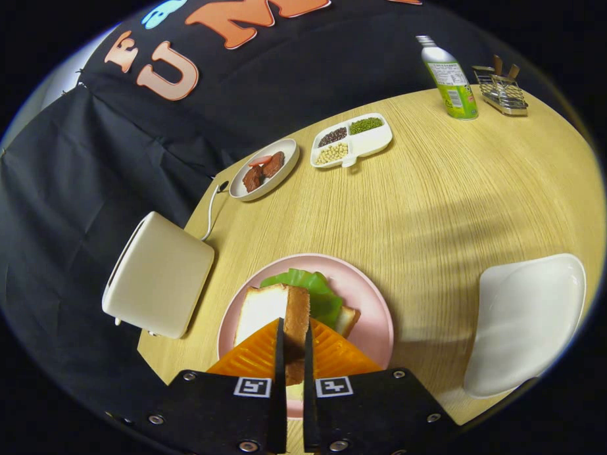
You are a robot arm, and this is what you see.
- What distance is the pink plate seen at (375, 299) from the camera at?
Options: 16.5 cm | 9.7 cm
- 16.5 cm
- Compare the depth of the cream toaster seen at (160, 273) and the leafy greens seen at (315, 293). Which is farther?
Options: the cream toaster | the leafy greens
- the cream toaster
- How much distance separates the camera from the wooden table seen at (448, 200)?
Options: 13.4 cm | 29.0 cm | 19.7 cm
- 19.7 cm
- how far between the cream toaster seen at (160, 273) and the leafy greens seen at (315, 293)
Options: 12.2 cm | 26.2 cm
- 26.2 cm
